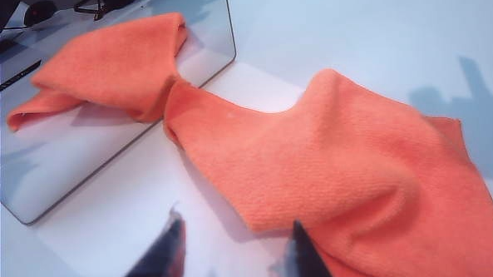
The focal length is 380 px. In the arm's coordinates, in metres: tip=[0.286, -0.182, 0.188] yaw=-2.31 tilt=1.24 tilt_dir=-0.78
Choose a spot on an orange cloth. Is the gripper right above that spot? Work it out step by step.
Orange cloth: pixel (383, 185)
Where the gripper would land: below the image
Offset right in the image ≈ 0.093 m
Offset up in the image ≈ 0.076 m
Image right, in the arm's axes = (cos(yaw), sin(yaw)) = (cos(-2.31), sin(-2.31)) = (-0.674, -0.739)
Image up, in the arm's axes = (-sin(yaw), cos(yaw)) = (0.739, -0.674)
Move = offset right * image right + offset up * image up = 0.093 * (-0.674, -0.739) + 0.076 * (0.739, -0.674) = (-0.007, -0.120) m
Target = tip + move = (0.286, -0.182) + (-0.007, -0.120) = (0.279, -0.302) m
Distance to move = sqrt((-0.007)^2 + (-0.120)^2) = 0.120 m
Lined up (within 0.02 m)? 0.120 >= 0.02, so no
